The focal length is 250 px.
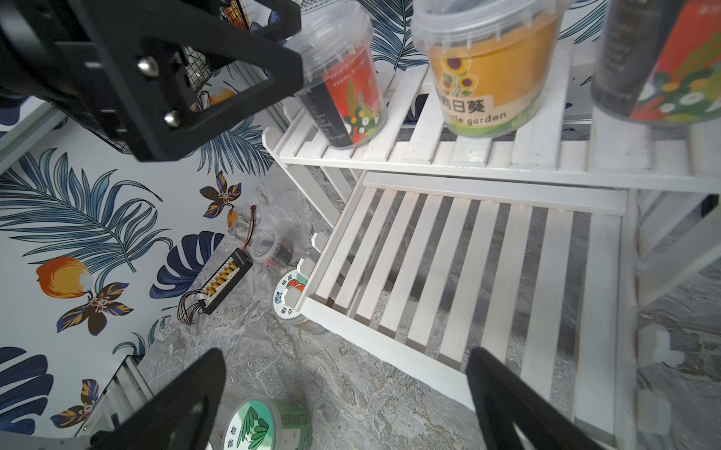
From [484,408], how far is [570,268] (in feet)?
0.74

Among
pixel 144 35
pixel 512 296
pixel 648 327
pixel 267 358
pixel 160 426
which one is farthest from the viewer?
pixel 267 358

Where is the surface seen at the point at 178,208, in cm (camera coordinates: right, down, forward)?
(-44.1, -2.8, 65.4)

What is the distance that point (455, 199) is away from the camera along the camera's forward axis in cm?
30.8

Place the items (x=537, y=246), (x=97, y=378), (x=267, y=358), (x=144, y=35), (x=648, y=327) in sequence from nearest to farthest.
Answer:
(x=144, y=35)
(x=648, y=327)
(x=537, y=246)
(x=267, y=358)
(x=97, y=378)

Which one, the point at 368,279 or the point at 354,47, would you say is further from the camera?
the point at 368,279

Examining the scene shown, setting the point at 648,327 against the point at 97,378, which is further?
the point at 97,378

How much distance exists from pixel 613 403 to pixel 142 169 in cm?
80.8

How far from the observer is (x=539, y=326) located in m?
0.21

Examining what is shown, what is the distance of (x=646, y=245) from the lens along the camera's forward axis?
0.19 m

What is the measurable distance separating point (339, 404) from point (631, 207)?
1.293 feet

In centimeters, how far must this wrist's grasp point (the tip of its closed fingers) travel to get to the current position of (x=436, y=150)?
12.9

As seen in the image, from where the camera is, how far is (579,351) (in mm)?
193

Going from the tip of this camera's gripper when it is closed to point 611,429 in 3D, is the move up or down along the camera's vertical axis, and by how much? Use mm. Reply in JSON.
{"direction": "down", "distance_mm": 79}

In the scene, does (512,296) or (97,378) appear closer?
(512,296)

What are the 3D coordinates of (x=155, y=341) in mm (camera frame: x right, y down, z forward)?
(-456, 266, 594)

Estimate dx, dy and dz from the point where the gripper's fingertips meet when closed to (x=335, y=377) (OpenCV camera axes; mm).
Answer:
(-21, 175, 293)

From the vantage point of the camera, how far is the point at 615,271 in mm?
207

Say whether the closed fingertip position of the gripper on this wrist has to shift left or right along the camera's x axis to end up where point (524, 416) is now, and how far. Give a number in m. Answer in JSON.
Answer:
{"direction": "right", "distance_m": 0.046}

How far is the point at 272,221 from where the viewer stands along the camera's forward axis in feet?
2.10

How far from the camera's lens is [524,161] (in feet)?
0.43

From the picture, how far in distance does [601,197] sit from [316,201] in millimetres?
285

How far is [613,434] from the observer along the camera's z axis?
0.17 meters

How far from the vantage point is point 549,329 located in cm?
20.6

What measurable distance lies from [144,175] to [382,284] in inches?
24.33

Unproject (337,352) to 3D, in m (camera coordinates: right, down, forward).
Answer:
(-0.018, 0.199, 0.406)

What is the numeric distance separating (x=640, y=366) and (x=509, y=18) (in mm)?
219
